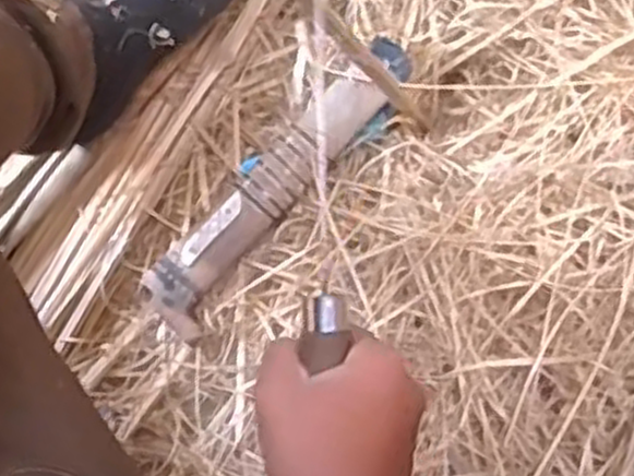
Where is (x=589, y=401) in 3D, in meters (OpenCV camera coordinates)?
(0.197, 0.118, 0.618)

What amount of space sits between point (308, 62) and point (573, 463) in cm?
39.1

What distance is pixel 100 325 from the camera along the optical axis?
73.9 cm

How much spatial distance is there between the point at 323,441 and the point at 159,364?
0.333 metres

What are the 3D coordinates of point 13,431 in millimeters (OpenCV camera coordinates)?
(-116, 74, 331)

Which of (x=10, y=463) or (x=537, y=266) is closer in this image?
(x=10, y=463)

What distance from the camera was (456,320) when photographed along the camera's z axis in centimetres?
63.5

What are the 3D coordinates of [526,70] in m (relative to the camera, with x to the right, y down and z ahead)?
(0.176, -0.140, 0.721)

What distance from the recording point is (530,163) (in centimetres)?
66.0

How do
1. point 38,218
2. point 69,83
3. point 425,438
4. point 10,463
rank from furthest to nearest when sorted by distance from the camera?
1. point 38,218
2. point 425,438
3. point 69,83
4. point 10,463

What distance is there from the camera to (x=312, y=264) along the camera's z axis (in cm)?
69.8

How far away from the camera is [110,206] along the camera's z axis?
0.748 m

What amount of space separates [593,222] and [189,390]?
34.1 centimetres

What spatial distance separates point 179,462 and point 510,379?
0.272m

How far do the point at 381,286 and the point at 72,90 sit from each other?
27.2 centimetres

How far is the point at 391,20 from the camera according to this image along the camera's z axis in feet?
2.576

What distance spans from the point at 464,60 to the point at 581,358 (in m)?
0.290

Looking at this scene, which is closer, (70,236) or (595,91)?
(595,91)

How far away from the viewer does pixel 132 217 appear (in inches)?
29.26

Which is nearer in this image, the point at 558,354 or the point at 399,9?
the point at 558,354

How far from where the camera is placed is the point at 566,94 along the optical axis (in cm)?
66.6

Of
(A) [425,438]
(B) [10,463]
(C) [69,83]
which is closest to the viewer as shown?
(B) [10,463]

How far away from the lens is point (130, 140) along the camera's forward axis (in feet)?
2.527
